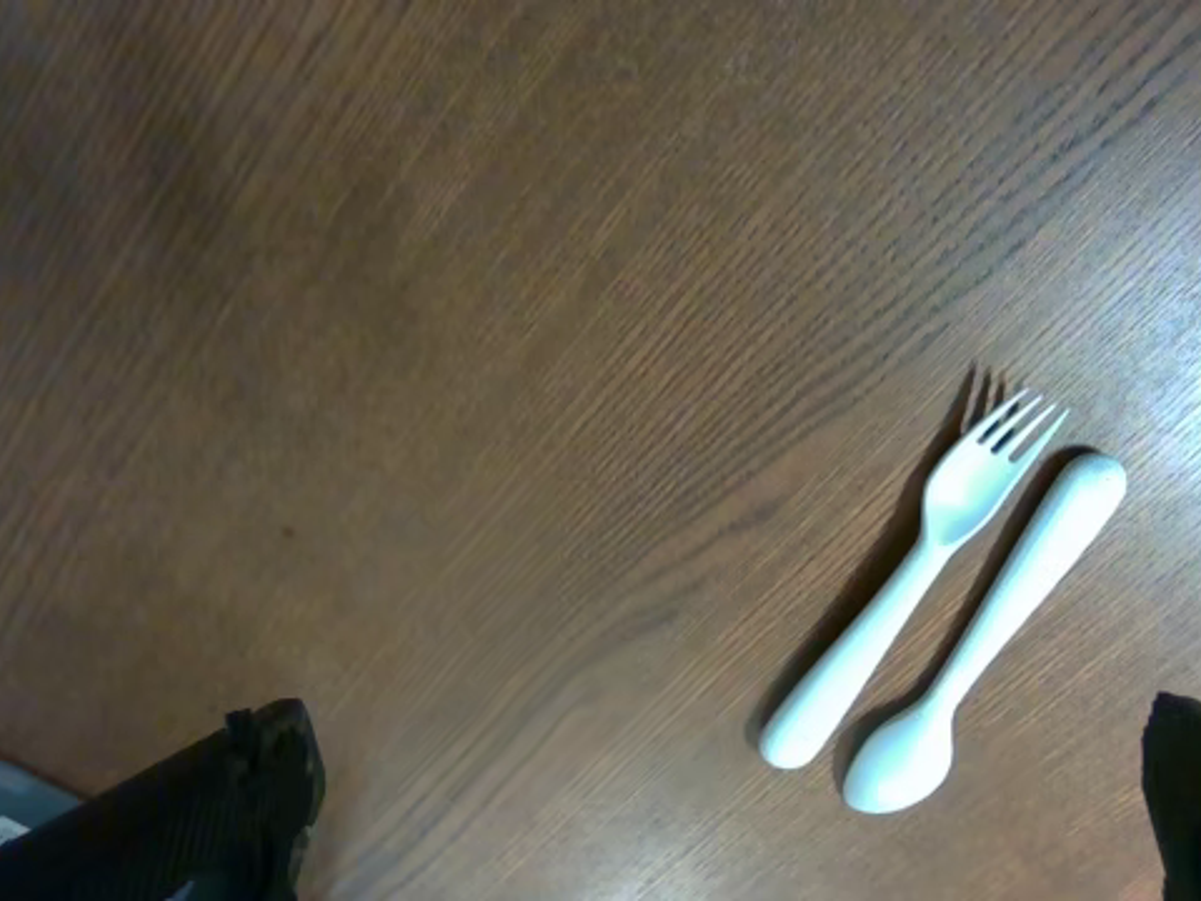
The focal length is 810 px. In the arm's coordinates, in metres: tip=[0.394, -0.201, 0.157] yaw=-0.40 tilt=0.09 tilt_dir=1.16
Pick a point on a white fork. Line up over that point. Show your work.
White fork: at (972, 484)
Where the gripper would land: (713, 385)
Gap right in the image ≈ 0.081 m
Gap up in the image ≈ -0.030 m
Image right, in the arm's axes = (cos(yaw), sin(yaw)) = (cos(-0.40), sin(-0.40)) = (0.921, -0.389)
Image up, in the arm's axes = (-sin(yaw), cos(yaw)) = (0.389, 0.921)
Move = gap right × image right + gap up × image up = 0.081 × (0.921, -0.389) + (-0.030) × (0.389, 0.921) = (0.063, -0.059) m
New position = tip + move = (0.394, -0.201) + (0.063, -0.059) = (0.457, -0.260) m
Length of the move = √(0.063² + (-0.059)²) = 0.086 m
Lined up to begin with (within 0.02 m)? 0.086 ≥ 0.02, so no
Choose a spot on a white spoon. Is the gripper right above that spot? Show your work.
White spoon: at (904, 754)
Where the gripper would land: (713, 385)
Gap right in the image ≈ 0.068 m
Gap up in the image ≈ -0.134 m
Image right, in the arm's axes = (cos(yaw), sin(yaw)) = (cos(-0.40), sin(-0.40)) = (0.921, -0.389)
Image up, in the arm's axes = (-sin(yaw), cos(yaw)) = (0.389, 0.921)
Move = gap right × image right + gap up × image up = 0.068 × (0.921, -0.389) + (-0.134) × (0.389, 0.921) = (0.011, -0.150) m
New position = tip + move = (0.394, -0.201) + (0.011, -0.150) = (0.405, -0.351) m
Length of the move = √(0.011² + (-0.150)²) = 0.150 m
Lined up (within 0.02 m)? 0.150 ≥ 0.02, so no
